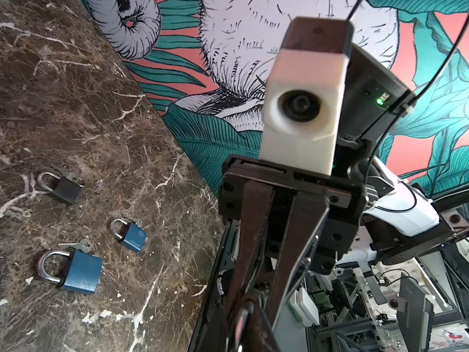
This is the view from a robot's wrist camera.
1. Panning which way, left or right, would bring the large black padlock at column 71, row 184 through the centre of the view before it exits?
left
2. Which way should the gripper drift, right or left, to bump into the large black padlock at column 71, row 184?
left
